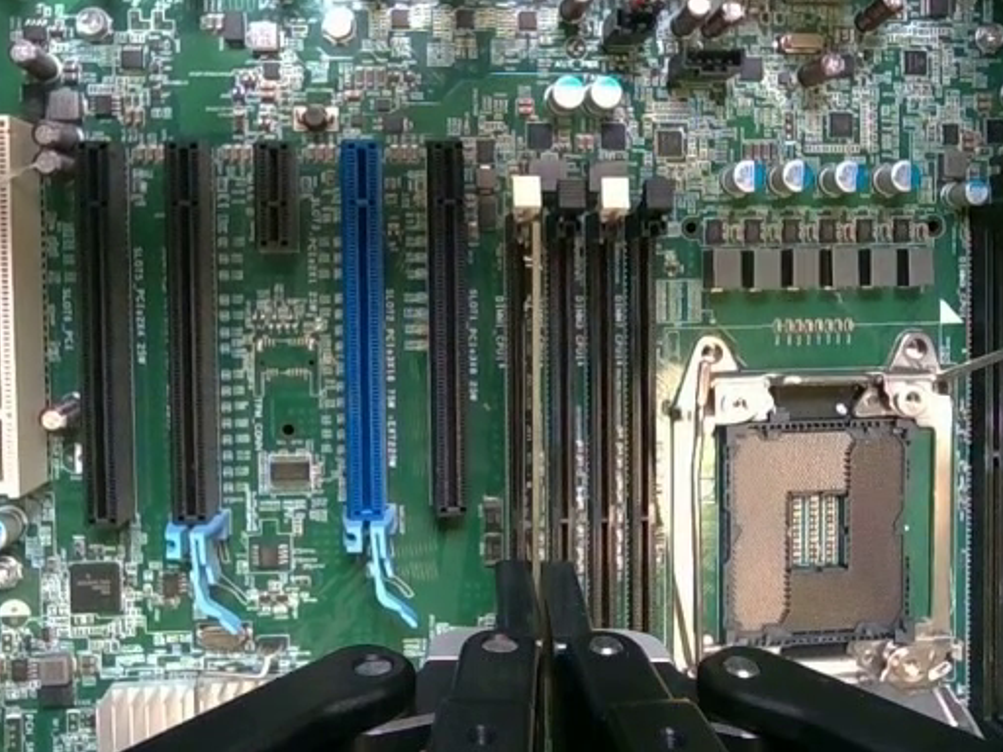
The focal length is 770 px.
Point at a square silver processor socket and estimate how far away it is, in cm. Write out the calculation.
Pixel: (823, 502)
Endpoints: (814, 427), (814, 641)
Apparent size = 641 - 427 = 214 px
Actual size ~ 5.7 cm
Depth = focal length * actual size / apparent size = 770 * 5.7 / 214 = 20.5 cm
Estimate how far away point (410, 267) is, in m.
0.194
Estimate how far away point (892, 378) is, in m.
0.203
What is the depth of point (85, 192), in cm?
17.9
